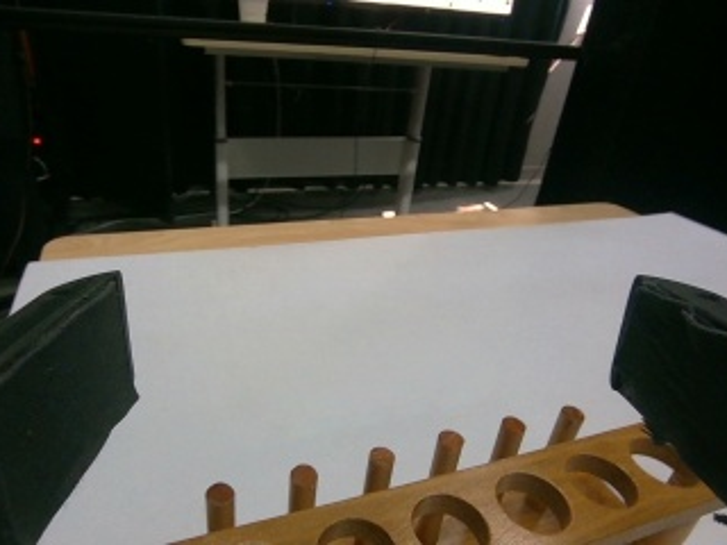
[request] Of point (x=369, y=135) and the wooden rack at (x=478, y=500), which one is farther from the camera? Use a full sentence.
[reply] Of the pair the wooden rack at (x=478, y=500) and point (x=369, y=135), the one farther out is point (x=369, y=135).
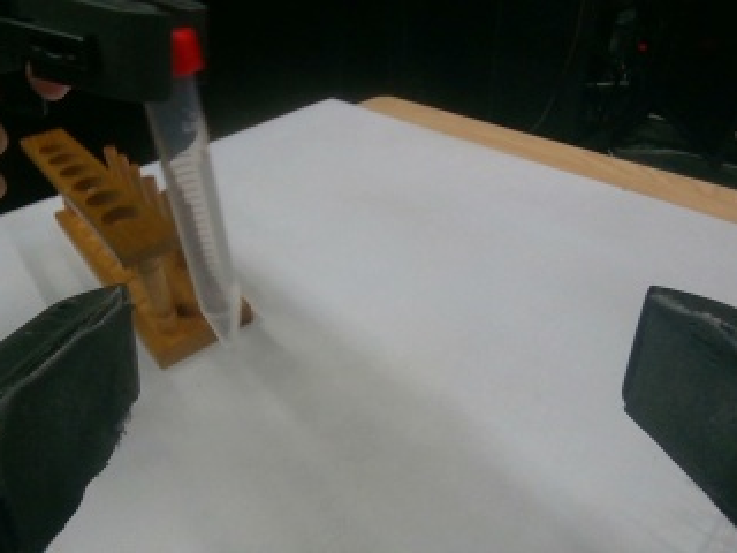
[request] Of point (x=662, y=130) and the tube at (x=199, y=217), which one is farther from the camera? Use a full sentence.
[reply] Of the pair the tube at (x=199, y=217) and point (x=662, y=130), the one farther out is point (x=662, y=130).
